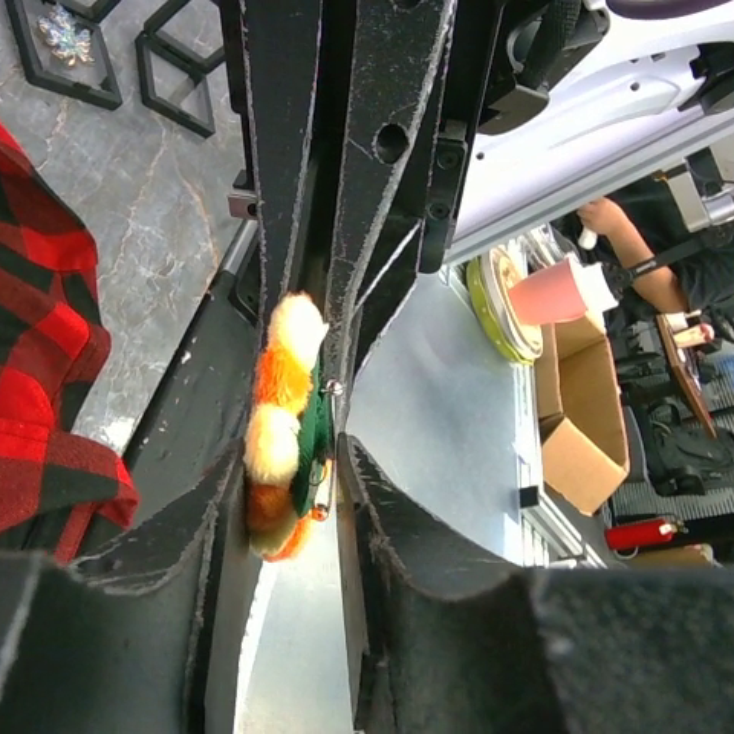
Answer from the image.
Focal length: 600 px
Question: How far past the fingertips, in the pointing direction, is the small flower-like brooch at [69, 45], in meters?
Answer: 0.350m

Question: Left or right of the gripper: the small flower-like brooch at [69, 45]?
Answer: Left

